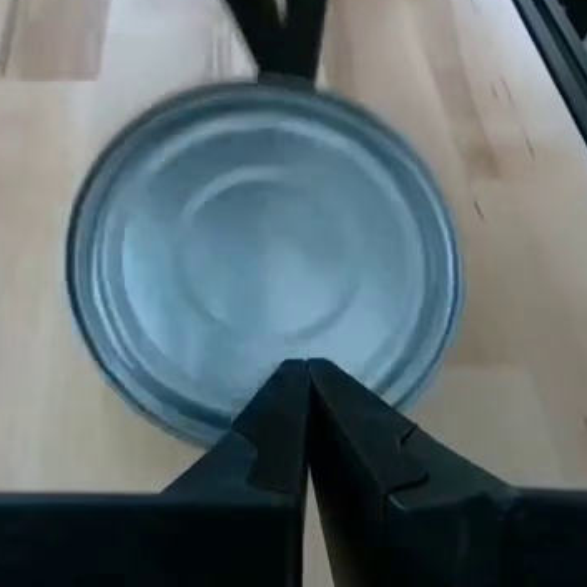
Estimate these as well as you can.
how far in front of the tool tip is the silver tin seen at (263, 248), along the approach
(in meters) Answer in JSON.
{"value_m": 0.019}

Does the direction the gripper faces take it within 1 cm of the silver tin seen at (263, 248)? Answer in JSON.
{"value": false}

